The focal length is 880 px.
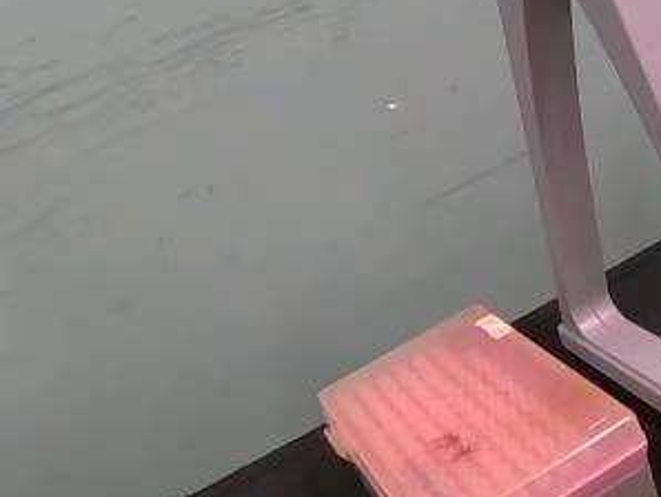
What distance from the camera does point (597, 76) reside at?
73.5 cm

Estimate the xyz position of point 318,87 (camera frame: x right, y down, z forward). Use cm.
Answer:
(-0.9, -12.6, 68.8)

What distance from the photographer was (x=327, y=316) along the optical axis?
748mm

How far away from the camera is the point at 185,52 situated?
65.5 cm

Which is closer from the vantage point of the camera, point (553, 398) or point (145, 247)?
point (553, 398)

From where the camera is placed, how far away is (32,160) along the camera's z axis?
65.0 centimetres

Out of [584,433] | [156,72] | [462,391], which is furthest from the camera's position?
[156,72]

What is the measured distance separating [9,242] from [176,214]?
4.88 inches

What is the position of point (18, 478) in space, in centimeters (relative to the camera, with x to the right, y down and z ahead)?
(-25.2, 18.6, 72.3)

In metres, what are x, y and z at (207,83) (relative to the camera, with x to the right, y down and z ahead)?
(-0.092, -0.125, 0.666)

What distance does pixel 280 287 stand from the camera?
73.1 centimetres

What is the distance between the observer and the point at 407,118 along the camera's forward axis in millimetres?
713

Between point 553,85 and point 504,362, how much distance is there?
0.347 ft

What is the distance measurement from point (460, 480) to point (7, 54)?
484mm

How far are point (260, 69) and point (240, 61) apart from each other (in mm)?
17

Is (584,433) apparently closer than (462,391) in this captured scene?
Yes

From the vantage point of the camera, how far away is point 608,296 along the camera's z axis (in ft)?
1.280

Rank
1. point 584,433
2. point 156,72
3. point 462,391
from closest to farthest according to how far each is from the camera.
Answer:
1. point 584,433
2. point 462,391
3. point 156,72

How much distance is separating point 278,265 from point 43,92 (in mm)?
224

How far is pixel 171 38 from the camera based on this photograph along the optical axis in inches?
25.58

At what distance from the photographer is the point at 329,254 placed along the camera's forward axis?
732 mm

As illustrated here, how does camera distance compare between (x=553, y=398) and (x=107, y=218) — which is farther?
(x=107, y=218)

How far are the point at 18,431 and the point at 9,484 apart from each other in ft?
0.157
